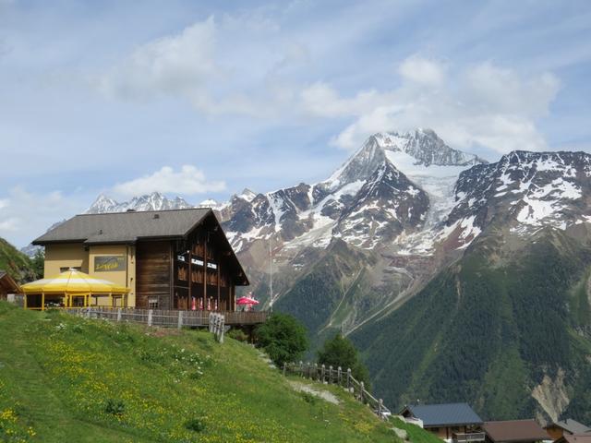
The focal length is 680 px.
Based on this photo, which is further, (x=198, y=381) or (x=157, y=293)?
(x=157, y=293)

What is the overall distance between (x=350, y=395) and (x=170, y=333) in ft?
50.1

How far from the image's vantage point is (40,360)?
30.5 metres

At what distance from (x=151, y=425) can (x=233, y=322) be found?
41.9 metres

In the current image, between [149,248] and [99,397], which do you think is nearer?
[99,397]

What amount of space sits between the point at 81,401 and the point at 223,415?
6.62 metres

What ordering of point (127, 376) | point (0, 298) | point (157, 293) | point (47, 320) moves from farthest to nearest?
point (157, 293), point (0, 298), point (47, 320), point (127, 376)

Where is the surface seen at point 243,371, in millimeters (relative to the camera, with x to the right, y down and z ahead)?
(-3203, 9212, 41719)

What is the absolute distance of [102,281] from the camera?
57156mm

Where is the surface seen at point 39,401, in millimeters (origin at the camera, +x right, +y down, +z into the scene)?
(-9668, 6811, 25641)

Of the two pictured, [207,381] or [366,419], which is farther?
[366,419]

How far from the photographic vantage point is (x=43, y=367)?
29672 millimetres

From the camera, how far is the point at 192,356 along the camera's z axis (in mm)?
39625

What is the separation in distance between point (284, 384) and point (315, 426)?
10771mm

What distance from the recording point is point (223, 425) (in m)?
28.6

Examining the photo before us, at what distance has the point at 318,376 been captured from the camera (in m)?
58.5

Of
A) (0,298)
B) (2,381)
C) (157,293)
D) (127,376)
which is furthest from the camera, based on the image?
(157,293)

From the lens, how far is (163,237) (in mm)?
68500

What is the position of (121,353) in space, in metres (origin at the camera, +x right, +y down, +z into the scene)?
(-8.99, 6.84, 35.09)

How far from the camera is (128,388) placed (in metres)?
29.7

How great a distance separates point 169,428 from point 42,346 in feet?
32.8

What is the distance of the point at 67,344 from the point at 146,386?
5.44 meters

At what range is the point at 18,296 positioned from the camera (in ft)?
188
